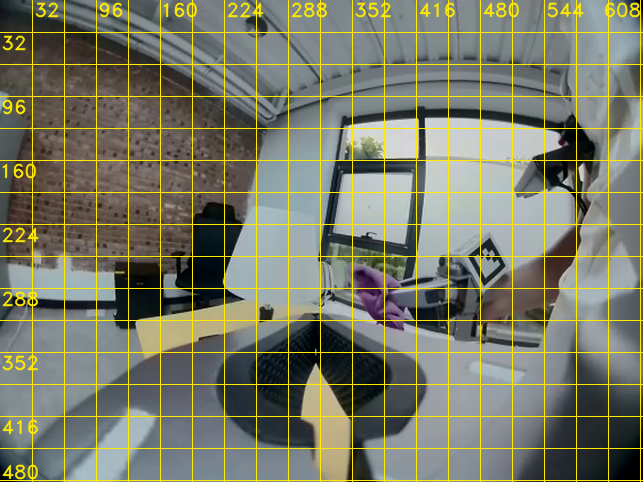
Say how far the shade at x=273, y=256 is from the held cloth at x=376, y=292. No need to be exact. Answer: 18 centimetres.
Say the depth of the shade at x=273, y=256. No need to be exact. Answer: 31 centimetres.
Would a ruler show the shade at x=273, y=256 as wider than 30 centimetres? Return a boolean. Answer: False
